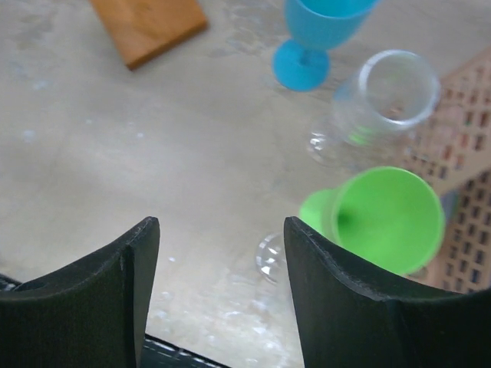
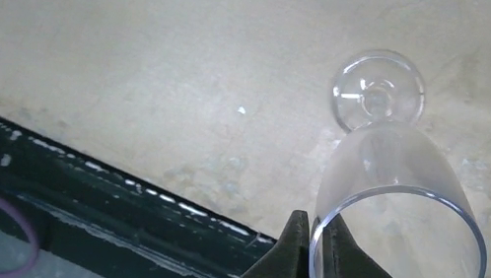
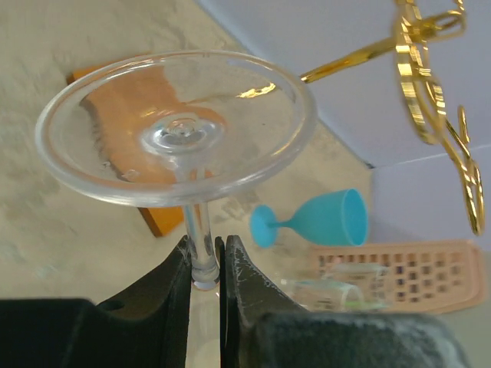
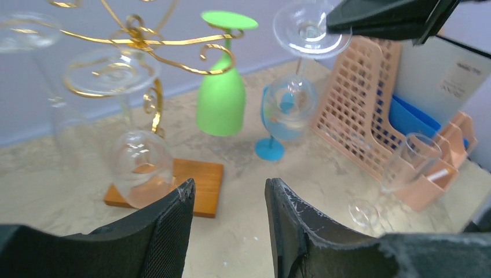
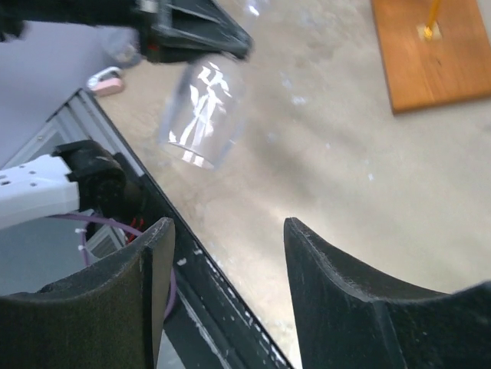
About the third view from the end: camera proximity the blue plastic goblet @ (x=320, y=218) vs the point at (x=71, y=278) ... The point at (x=71, y=278)
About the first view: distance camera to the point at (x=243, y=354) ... 40.4 centimeters
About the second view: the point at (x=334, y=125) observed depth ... 32.9 centimeters
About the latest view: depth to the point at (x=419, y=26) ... 45.7 centimeters
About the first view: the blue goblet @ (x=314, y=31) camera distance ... 29.9 centimeters
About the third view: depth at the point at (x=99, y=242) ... 35.5 centimeters
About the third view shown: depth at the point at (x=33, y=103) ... 32.7 centimeters
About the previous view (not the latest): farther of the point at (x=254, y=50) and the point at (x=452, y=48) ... The point at (x=254, y=50)
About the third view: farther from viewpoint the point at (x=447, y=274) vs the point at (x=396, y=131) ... The point at (x=396, y=131)
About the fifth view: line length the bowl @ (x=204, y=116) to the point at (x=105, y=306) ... 22.0 centimeters
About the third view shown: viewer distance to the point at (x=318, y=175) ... 74.9 centimeters
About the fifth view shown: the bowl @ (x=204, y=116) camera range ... 27.2 centimeters
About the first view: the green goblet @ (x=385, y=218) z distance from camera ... 31.8 centimeters
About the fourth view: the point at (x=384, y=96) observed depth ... 56.8 centimeters
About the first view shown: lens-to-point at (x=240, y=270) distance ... 41.4 centimeters
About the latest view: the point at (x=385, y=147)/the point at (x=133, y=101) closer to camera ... The point at (x=385, y=147)
